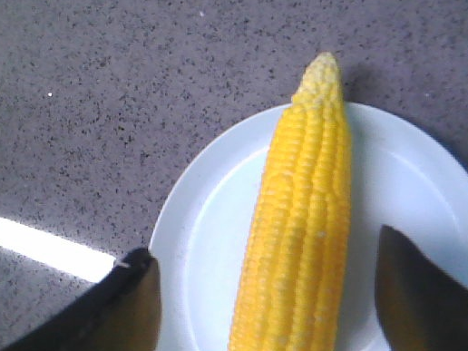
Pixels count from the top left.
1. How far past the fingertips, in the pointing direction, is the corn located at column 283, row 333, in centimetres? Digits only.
5
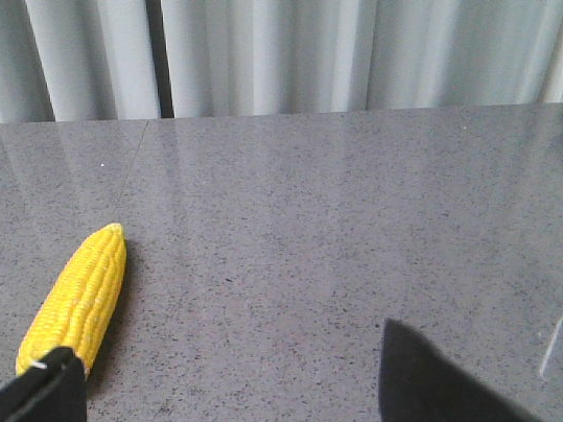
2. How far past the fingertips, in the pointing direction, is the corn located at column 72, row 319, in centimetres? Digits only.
20
